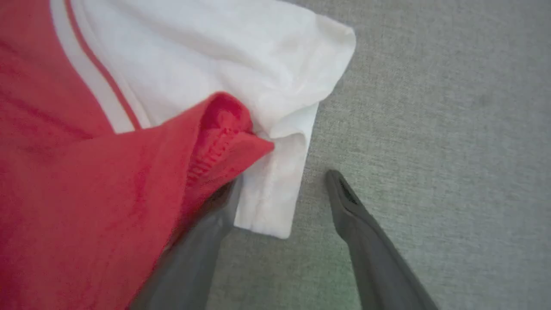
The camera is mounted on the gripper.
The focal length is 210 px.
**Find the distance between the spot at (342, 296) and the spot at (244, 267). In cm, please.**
5.0 cm.

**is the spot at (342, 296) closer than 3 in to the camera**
Nope.

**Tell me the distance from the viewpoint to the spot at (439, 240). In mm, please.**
108 mm.

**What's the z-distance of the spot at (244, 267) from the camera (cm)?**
10.2 cm.

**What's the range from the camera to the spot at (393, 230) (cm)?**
10.8 cm.

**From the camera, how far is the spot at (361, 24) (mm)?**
122 mm.

